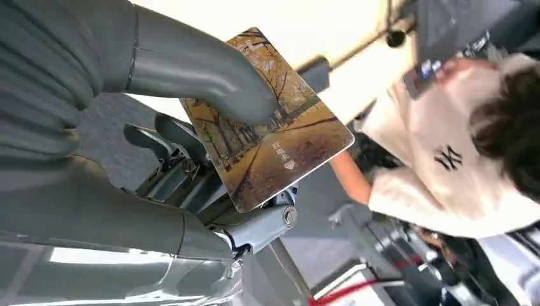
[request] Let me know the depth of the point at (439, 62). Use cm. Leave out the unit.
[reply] 52.5
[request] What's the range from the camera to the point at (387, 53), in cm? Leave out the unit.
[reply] 44.7
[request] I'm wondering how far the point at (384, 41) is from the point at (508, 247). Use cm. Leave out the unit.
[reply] 183.4
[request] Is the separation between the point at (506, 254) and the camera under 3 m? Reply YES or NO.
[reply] YES.
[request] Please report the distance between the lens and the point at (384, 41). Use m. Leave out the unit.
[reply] 0.416
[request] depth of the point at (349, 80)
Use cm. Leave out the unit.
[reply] 45.1
